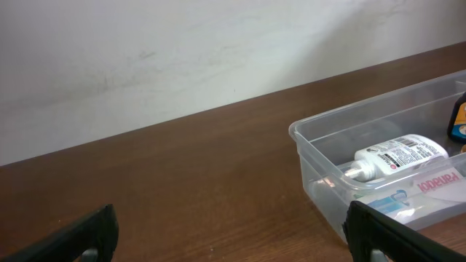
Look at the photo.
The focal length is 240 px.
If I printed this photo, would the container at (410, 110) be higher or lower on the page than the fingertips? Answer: The container at (410, 110) is higher in the photo.
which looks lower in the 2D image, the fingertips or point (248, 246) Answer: Point (248, 246) is lower in the 2D image.
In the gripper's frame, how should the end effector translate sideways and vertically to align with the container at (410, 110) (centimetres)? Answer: Shift 26.0 centimetres to the right and 5.1 centimetres down.
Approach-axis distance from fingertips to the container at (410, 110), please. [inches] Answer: 10.0 inches in the pointing direction.
